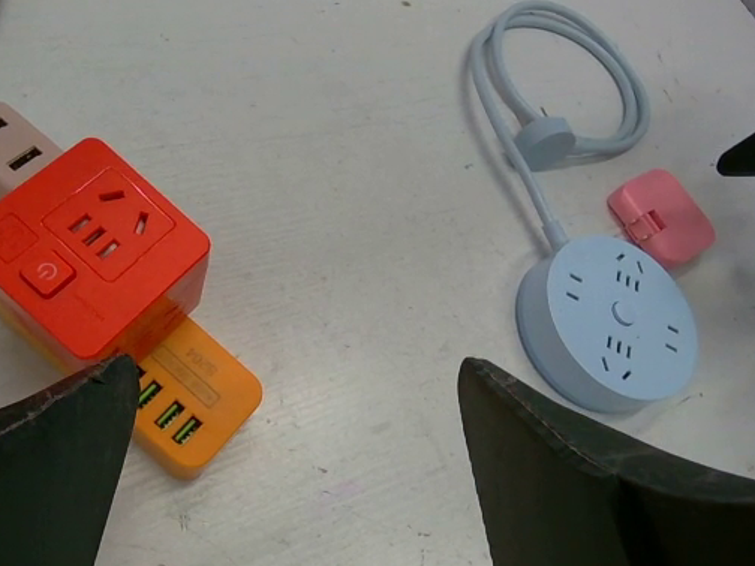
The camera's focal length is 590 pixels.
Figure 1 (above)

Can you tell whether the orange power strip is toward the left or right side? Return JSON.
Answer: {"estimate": "left"}
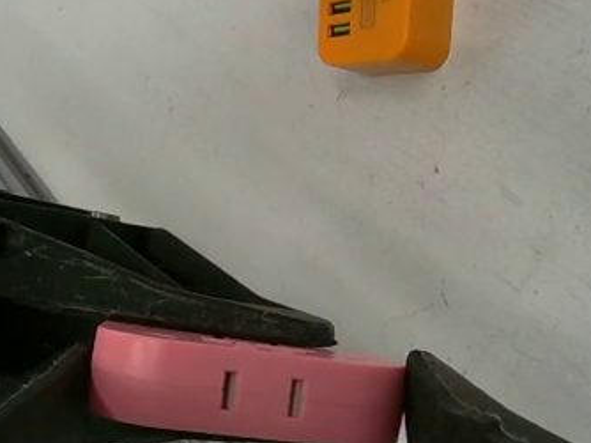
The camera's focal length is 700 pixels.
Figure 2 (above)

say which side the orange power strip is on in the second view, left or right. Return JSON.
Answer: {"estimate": "right"}
